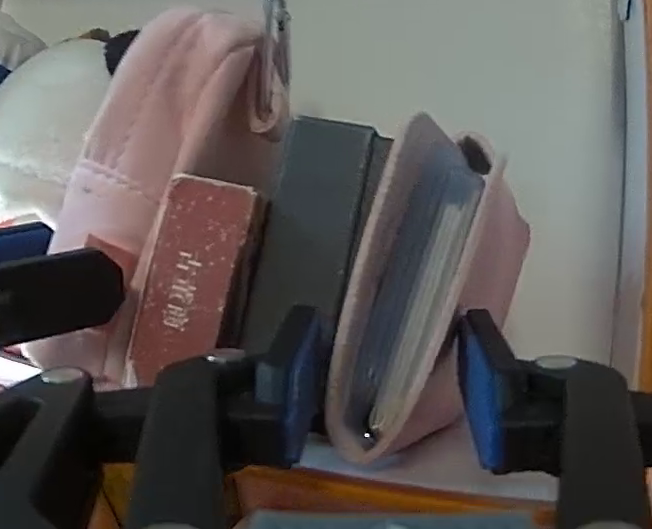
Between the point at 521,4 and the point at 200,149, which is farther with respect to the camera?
the point at 521,4

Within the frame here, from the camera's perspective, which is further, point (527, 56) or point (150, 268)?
point (527, 56)

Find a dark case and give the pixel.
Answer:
(320, 217)

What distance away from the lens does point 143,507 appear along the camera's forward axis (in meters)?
0.067

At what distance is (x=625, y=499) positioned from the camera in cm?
6.5

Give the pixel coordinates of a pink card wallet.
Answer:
(435,277)

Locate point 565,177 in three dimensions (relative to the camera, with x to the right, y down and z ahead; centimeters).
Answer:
(8.0, -2.8, 24.1)

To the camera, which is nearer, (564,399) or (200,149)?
(564,399)

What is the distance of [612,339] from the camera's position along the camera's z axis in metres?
0.229

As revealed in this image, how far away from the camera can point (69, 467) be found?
0.079m

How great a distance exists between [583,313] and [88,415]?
18.2cm

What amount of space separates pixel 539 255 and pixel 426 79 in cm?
7.6

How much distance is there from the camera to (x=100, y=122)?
0.203 metres

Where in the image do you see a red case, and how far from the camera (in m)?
[195,267], 0.185 m

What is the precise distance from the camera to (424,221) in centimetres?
14.7

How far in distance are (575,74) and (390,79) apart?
0.220 ft

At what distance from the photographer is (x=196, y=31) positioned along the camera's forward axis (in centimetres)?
20.3

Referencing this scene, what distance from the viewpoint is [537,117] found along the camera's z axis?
0.247 m

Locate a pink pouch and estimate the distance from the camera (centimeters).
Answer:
(145,127), 19.8 centimeters

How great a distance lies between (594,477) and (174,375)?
0.183ft

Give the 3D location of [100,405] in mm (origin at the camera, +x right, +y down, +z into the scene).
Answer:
(-30, 19, 96)
